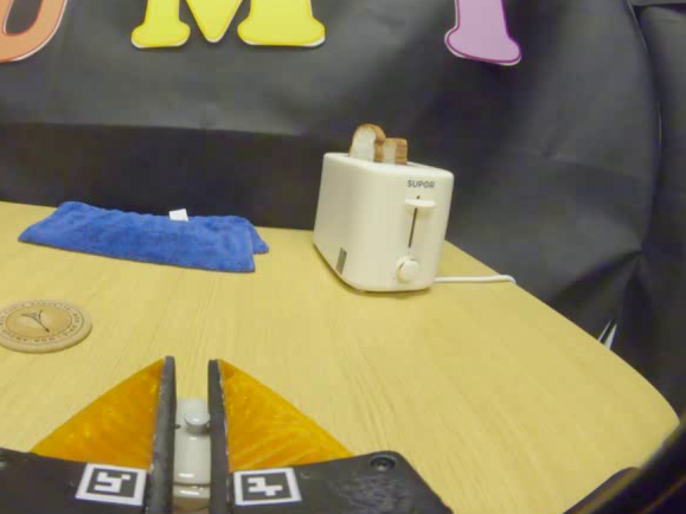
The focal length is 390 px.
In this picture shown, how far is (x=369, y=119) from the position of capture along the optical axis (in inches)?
22.61

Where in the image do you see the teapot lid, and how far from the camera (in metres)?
(192, 418), 0.098 metres

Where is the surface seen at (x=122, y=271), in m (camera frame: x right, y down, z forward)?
(-0.245, 0.025, 0.374)

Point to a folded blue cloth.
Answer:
(146, 236)

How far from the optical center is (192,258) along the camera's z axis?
441 mm

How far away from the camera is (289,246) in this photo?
1.871 feet

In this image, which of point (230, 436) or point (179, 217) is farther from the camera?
point (179, 217)

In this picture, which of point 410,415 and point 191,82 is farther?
point 191,82

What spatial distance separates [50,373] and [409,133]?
0.602 meters

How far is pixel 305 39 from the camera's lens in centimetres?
51.9

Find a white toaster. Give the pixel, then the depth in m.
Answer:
(383,222), 0.411 m

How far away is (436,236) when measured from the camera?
43.1cm

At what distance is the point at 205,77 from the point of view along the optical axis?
1.714 feet

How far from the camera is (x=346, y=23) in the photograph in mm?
514

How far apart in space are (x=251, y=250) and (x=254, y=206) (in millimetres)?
143

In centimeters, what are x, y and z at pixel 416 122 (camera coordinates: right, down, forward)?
(13.7, -24.0, 58.6)

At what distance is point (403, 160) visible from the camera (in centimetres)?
47.5

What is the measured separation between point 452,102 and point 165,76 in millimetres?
495

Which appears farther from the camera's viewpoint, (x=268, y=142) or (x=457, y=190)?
(x=457, y=190)

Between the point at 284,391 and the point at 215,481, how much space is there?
18.4 centimetres

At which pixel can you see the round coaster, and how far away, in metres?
[39, 325], 0.225 metres
